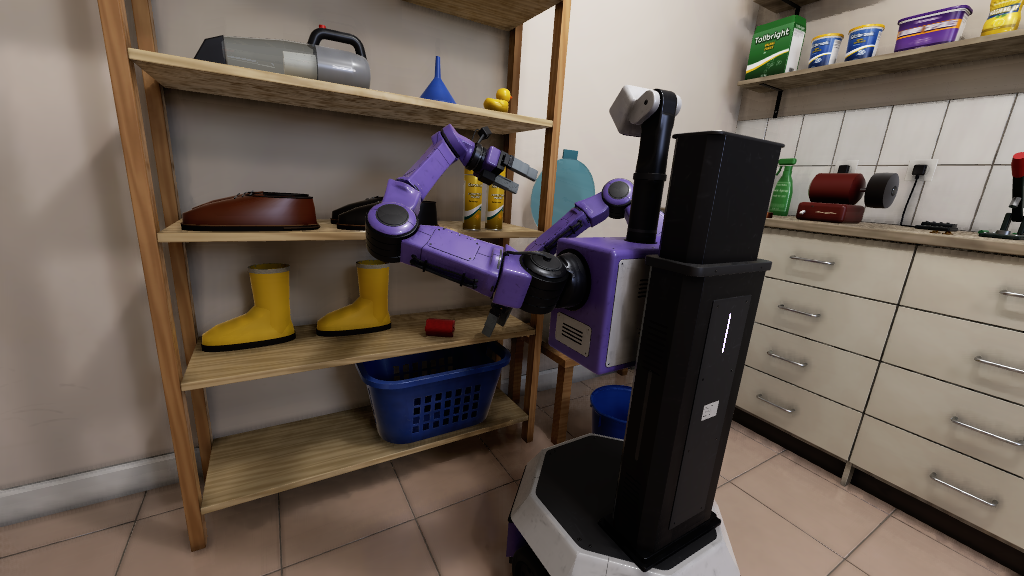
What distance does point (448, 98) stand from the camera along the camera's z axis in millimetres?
1080

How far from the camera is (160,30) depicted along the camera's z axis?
97.0 cm

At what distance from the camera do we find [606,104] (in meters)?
1.702

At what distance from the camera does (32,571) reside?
3.050 ft

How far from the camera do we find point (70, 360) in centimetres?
103.3

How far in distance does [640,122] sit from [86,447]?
1.646 metres

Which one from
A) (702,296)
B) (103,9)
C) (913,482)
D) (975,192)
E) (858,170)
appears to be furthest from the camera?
(858,170)

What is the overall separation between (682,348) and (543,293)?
252 millimetres

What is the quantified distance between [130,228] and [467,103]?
40.63 inches

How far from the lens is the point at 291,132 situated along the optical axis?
1.156 metres

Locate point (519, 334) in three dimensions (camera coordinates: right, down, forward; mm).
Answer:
(26, 159, 1361)

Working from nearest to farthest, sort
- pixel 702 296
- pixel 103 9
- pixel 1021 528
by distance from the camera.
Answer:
pixel 702 296 → pixel 103 9 → pixel 1021 528

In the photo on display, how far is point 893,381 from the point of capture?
4.071 ft

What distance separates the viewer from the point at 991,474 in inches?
42.58

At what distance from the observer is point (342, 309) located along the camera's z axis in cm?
123.7

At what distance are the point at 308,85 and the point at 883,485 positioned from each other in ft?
6.772

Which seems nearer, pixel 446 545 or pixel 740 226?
pixel 740 226

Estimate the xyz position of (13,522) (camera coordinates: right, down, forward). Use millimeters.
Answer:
(-1305, 614, 1044)

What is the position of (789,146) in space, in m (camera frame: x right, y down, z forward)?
(1.367, -0.697, 1.964)

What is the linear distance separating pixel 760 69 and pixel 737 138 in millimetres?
1704

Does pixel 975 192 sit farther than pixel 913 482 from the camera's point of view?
Yes

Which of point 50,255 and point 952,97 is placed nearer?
point 50,255

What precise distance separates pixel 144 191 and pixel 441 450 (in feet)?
3.665
